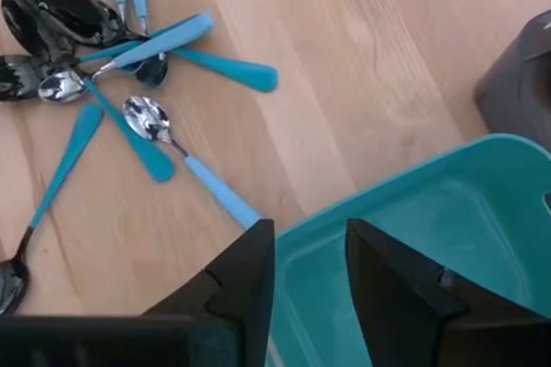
Can you tell me whether the blue handle @ [198, 22] or the light-blue handle @ [234, 204] is farther from the gripper's fingertips?
the blue handle
Tell me whether the teal bin @ [461, 206] is left or right of the blue handle @ [198, 22] in the image.
right
Using the teal bin @ [461, 206] as the origin, is the blue handle @ [198, 22] up or down along the image's vertical axis?
up
Looking at this image, if the gripper moves 0.1 m forward, will the fingertips travel beyond the teal bin @ [461, 206]?
no
